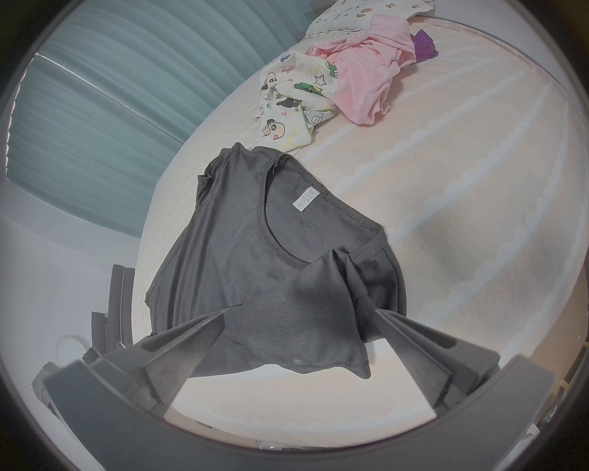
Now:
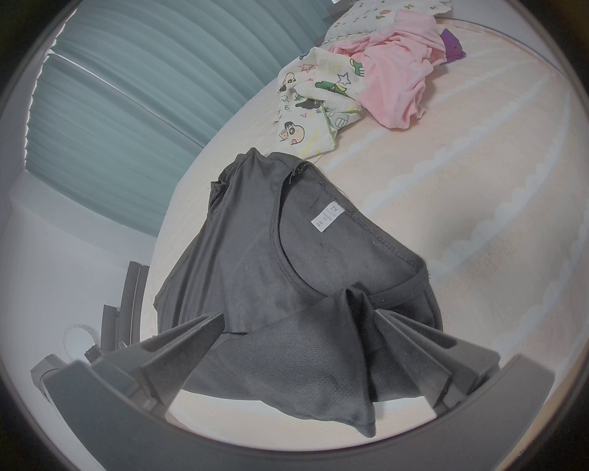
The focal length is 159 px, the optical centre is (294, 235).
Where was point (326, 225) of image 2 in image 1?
[304, 206]
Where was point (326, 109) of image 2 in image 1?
[303, 108]
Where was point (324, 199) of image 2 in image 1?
[302, 185]
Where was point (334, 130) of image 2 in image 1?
[310, 127]
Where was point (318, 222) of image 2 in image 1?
[298, 204]
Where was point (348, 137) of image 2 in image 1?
[322, 133]
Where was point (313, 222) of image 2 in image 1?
[294, 204]
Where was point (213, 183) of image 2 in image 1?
[200, 177]
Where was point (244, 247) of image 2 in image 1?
[234, 232]
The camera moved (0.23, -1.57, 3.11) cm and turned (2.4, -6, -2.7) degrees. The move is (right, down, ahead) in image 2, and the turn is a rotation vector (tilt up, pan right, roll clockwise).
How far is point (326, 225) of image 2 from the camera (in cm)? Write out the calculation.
Same point in image 1: (304, 206)
Lens distortion: small
Without the rotation = (304, 206) rotated by (-2.4, 6, 2.7) degrees = (322, 213)
Parallax in y = 213 − 225 = -12 px
Pixels from centre = 213 − 235 = -22 px
Depth = (focal length × move down − pixels from centre × move ahead) ÷ parallax = (159 × (-1.57) − (-22) × 3.11) ÷ (-12) = (-249.63 − (-68.42)) ÷ (-12) = -181.21 ÷ (-12) = 15.1 cm
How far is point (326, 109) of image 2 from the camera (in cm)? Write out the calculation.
Same point in image 1: (303, 108)
Lens distortion: too large to triangulate
Depth by eye ≈ 18.5 cm
